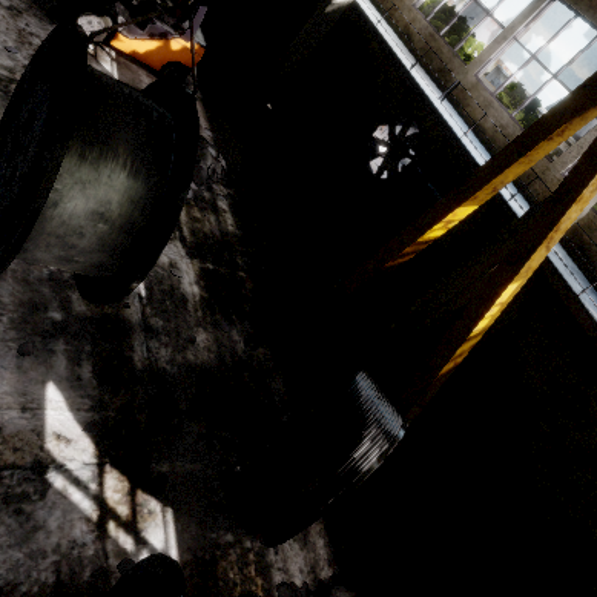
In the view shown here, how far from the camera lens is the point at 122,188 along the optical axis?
12.2ft

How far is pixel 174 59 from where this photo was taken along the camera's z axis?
11.1 m

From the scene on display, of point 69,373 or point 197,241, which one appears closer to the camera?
point 69,373

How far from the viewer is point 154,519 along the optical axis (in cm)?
548

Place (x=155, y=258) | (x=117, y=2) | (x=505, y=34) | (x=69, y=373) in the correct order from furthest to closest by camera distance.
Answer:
1. (x=505, y=34)
2. (x=117, y=2)
3. (x=69, y=373)
4. (x=155, y=258)

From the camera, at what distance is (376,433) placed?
17.2ft

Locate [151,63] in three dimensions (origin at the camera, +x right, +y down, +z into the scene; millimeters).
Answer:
(-3200, -5245, 11091)

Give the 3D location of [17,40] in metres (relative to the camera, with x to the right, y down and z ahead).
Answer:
(-4.77, -4.48, 8.90)

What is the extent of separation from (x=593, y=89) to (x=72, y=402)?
22.7 ft

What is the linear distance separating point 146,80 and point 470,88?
8.00 meters

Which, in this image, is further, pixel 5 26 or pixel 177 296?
pixel 5 26

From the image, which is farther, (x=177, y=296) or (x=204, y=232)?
(x=204, y=232)

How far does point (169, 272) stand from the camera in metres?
7.84

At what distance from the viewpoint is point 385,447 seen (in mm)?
5220

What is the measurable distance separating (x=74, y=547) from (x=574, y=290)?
7.07 metres

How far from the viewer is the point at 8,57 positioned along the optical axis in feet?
27.8

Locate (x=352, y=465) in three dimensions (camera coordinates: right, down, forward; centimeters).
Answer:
(57, 167, 503)

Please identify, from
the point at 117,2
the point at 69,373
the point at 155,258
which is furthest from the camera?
the point at 117,2

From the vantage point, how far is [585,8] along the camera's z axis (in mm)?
10229

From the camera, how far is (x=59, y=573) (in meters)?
4.71

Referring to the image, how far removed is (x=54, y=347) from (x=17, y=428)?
102cm

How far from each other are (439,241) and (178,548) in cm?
911

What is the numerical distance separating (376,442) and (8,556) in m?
3.31
